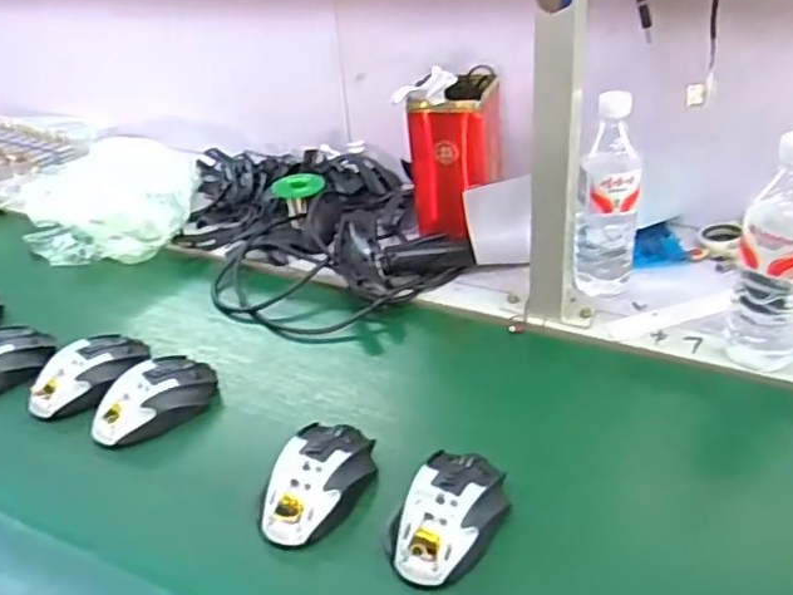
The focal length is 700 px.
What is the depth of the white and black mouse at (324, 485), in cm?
57.3
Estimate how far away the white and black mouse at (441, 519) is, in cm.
53.6
